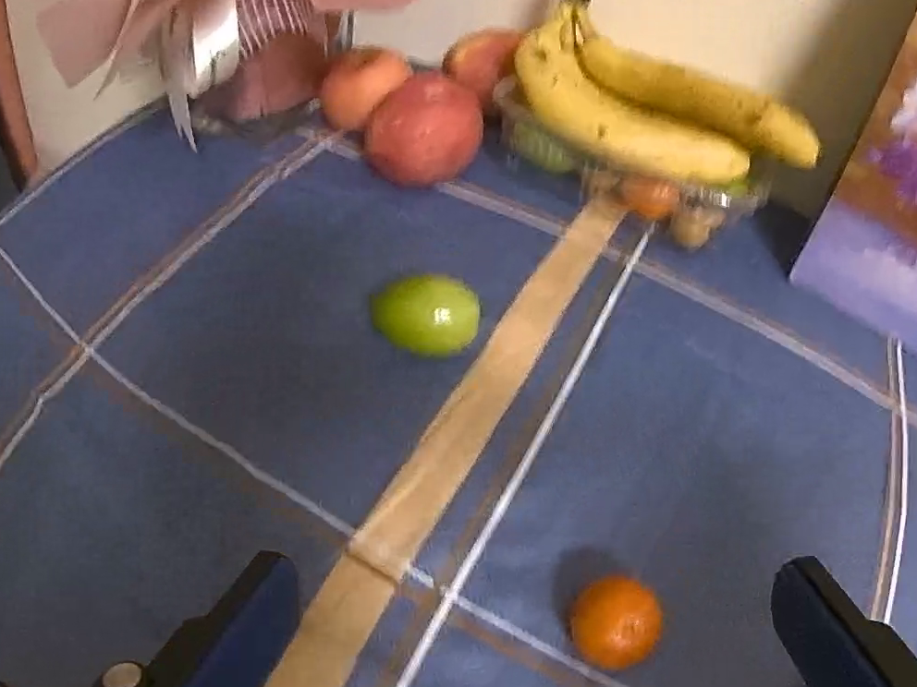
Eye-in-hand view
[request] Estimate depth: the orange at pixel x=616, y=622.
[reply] 19.0 cm
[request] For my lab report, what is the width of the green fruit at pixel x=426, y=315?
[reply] 5.2 cm
